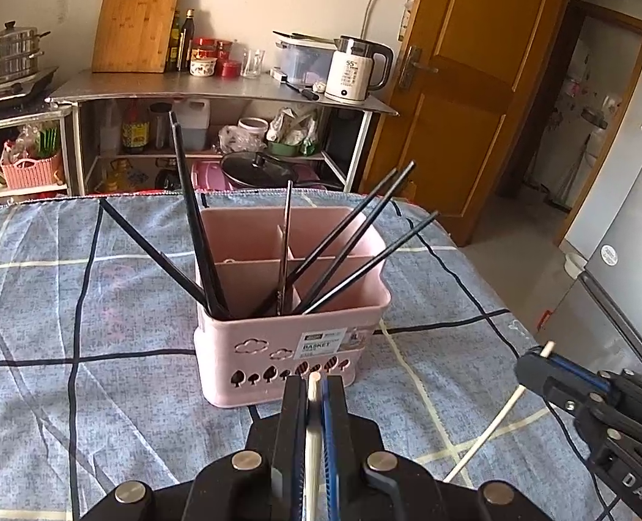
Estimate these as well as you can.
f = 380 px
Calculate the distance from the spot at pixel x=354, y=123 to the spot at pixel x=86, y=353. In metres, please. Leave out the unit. 1.319
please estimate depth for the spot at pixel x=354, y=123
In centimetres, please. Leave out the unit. 140.5
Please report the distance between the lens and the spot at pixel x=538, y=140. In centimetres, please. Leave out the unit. 289.2
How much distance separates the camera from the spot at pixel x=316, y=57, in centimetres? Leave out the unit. 130.3
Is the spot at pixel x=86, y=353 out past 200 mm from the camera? Yes
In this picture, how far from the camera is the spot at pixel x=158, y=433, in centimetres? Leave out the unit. 26.3
